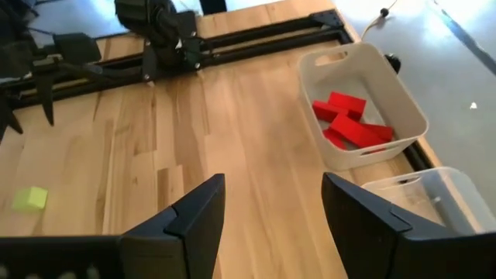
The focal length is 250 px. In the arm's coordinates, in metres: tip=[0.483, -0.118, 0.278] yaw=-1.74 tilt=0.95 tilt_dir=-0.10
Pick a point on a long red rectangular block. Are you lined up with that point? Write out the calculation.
Long red rectangular block: at (383, 131)
Going straight down, the gripper lands at: (280, 266)
Error right in the picture ≈ 0.178 m
Error up in the picture ≈ 0.193 m
Picture right, in the arm's axes = (cos(yaw), sin(yaw)) = (cos(-1.74), sin(-1.74)) = (-0.168, -0.986)
Picture up, in the arm's axes = (-sin(yaw), cos(yaw)) = (0.986, -0.168)
Move = error right × picture right + error up × picture up = 0.178 × (-0.168, -0.986) + 0.193 × (0.986, -0.168) = (0.160, -0.208) m
New position = tip + move = (0.483, -0.118) + (0.160, -0.208) = (0.643, -0.326) m
Distance to move = √(0.160² + (-0.208)²) = 0.262 m
Lined up (within 0.02 m)? 0.262 ≥ 0.02, so no
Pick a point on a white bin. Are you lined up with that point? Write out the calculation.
White bin: at (359, 76)
Going straight down, the gripper lands at: (280, 266)
Error right in the picture ≈ 0.165 m
Error up in the picture ≈ 0.315 m
Picture right, in the arm's axes = (cos(yaw), sin(yaw)) = (cos(-1.74), sin(-1.74)) = (-0.168, -0.986)
Picture up, in the arm's axes = (-sin(yaw), cos(yaw)) = (0.986, -0.168)
Move = error right × picture right + error up × picture up = 0.165 × (-0.168, -0.986) + 0.315 × (0.986, -0.168) = (0.283, -0.216) m
New position = tip + move = (0.483, -0.118) + (0.283, -0.216) = (0.766, -0.334) m
Distance to move = √(0.283² + (-0.216)²) = 0.356 m
Lined up (within 0.02 m)? 0.356 ≥ 0.02, so no
